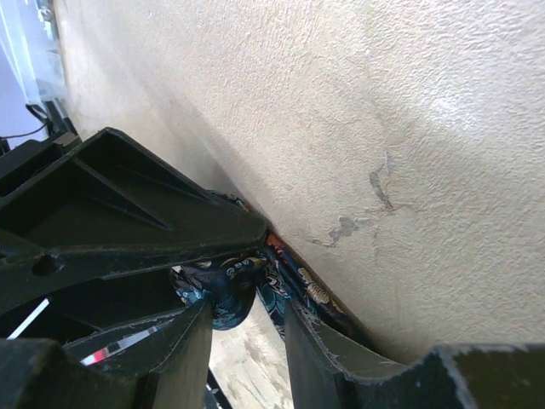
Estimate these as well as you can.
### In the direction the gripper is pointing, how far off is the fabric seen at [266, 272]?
0.6 in

